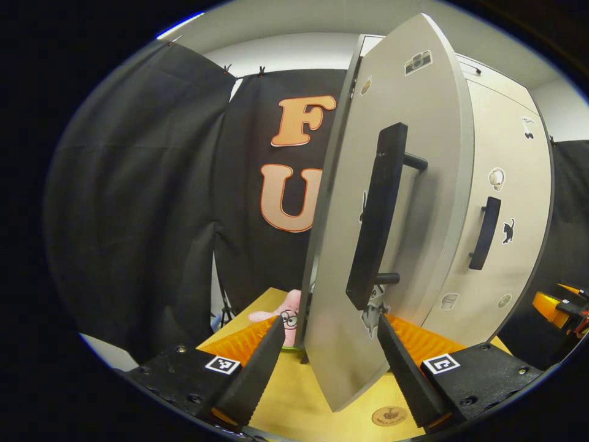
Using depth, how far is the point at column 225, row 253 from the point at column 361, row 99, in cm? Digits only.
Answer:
86.6
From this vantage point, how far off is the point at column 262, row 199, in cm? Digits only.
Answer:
83.5
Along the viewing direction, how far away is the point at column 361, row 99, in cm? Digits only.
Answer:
25.1
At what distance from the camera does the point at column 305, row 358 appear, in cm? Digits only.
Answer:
42.1
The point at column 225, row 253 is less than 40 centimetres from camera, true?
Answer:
no
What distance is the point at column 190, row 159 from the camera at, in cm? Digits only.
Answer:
73.8
